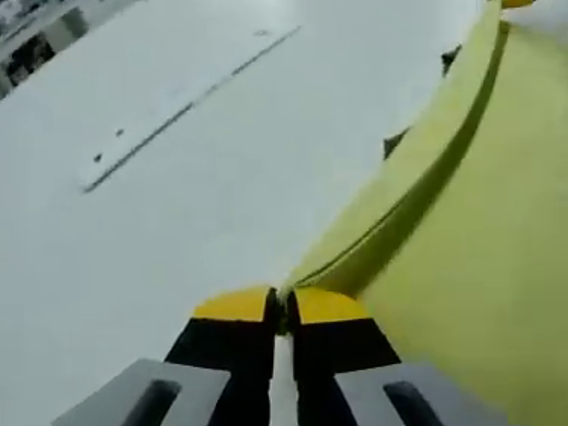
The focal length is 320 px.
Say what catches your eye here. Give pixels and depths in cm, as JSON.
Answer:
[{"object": "yellow cloth garment", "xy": [538, 234], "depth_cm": 12.3}, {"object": "round white table", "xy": [160, 174], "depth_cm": 22.6}]

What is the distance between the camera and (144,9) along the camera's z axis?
0.549 m

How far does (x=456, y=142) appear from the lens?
16.5cm

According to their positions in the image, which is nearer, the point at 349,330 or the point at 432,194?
the point at 349,330

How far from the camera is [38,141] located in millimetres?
314

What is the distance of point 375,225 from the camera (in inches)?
5.46

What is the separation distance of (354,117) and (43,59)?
4699mm

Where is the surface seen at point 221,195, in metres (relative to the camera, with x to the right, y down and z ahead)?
(-0.040, -0.011, 0.202)

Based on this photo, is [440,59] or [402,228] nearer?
[402,228]

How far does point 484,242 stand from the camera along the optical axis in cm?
13.0

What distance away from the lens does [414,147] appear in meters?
0.154

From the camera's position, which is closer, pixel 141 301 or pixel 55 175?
pixel 141 301

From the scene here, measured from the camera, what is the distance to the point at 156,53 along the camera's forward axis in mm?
368

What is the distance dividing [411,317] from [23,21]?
5.423m

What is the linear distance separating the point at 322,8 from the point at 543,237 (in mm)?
361

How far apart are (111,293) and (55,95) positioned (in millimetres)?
404

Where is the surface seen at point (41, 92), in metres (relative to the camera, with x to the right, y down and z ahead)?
(-0.435, -0.189, 0.420)

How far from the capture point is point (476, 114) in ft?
0.573
